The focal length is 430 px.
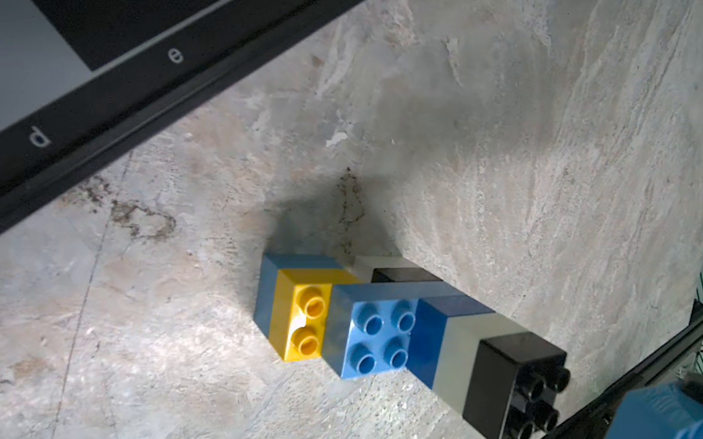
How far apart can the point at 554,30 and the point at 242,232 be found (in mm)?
224

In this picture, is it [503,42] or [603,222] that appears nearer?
[503,42]

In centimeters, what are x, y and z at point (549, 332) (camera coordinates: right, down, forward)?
(17.3, 9.3, 34.7)

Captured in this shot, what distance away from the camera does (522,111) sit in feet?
0.881

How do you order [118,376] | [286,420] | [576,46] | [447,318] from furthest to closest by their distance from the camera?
[576,46]
[286,420]
[118,376]
[447,318]

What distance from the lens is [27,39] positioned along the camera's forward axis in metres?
0.129

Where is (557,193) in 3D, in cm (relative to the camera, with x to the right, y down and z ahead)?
(15.7, -1.9, 30.6)

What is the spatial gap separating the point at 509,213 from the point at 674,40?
231 mm

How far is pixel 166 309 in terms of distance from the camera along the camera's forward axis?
0.200 m

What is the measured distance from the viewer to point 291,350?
19.0 centimetres

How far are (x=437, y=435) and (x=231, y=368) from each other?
166 millimetres

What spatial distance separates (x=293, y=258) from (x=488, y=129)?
13.8 centimetres

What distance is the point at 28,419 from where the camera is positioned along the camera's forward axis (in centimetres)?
18.8

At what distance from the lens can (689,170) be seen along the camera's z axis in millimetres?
412

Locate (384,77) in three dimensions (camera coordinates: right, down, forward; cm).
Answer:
(1.8, -6.5, 21.9)

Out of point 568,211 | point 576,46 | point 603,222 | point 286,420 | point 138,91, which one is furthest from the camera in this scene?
point 603,222

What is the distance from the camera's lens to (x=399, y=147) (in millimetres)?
233

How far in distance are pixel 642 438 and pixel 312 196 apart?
6.63 inches

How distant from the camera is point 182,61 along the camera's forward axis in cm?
14.4

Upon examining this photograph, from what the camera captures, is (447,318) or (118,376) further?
(118,376)

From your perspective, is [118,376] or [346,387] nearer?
[118,376]

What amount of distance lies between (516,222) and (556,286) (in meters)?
0.086

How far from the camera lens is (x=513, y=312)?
31.4 cm
